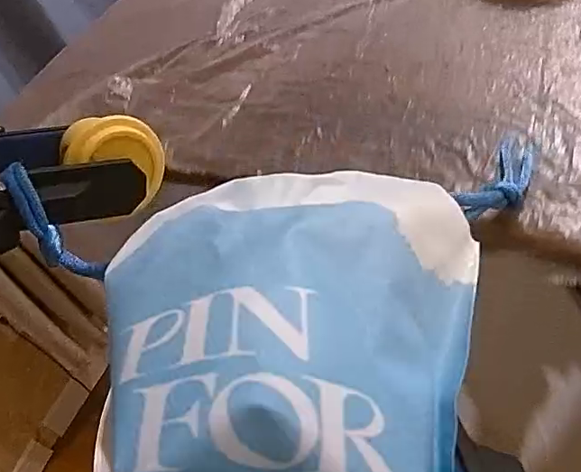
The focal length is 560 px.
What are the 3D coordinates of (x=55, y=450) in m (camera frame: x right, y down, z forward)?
(-0.546, 0.478, 1.120)

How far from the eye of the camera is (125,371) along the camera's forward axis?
93 millimetres

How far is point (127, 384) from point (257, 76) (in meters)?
0.198

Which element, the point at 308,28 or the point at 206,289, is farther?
the point at 308,28

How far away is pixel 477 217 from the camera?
0.542ft

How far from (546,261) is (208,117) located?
16.2 cm

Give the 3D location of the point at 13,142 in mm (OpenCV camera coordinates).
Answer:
(-106, -37, 193)

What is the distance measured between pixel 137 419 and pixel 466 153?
14.4 centimetres

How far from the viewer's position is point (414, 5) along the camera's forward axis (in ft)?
0.851

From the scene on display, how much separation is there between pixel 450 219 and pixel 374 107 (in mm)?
110

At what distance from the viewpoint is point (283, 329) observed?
0.090 meters

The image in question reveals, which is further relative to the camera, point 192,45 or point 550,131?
point 192,45

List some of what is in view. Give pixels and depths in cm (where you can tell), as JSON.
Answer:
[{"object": "cup", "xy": [109, 146], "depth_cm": 17.5}, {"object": "bin", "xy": [576, 394]}]

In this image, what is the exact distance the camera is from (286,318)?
0.303 ft

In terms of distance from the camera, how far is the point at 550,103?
0.187 m

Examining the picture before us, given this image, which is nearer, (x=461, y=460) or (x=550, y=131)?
(x=461, y=460)

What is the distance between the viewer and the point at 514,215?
0.162 meters

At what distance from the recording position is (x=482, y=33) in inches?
8.93
